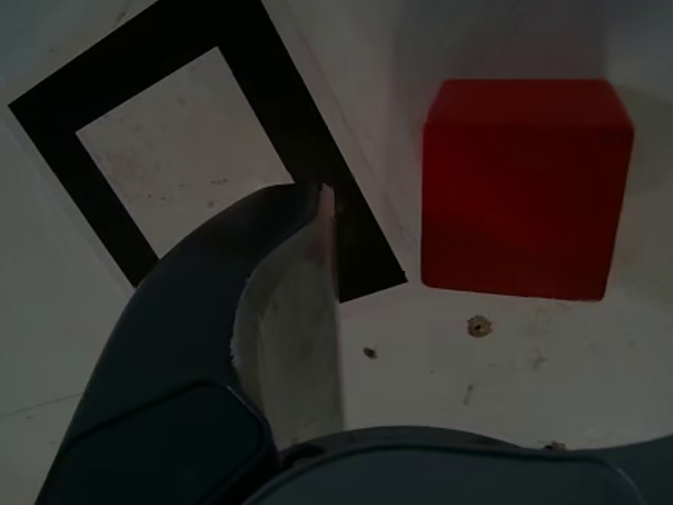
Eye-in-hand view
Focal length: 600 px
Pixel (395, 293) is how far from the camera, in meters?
Depth: 0.190 m.
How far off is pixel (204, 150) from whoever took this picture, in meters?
Pixel (204, 150) sits about 0.185 m away.
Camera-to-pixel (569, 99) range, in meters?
Approximately 0.127 m.
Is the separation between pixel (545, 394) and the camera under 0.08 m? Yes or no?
No.
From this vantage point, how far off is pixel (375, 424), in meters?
About 0.220 m.
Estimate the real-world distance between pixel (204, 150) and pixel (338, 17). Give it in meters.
roughly 0.058 m
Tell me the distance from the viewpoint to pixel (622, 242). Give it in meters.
The depth is 0.163 m.
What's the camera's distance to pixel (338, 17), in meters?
0.155 m.
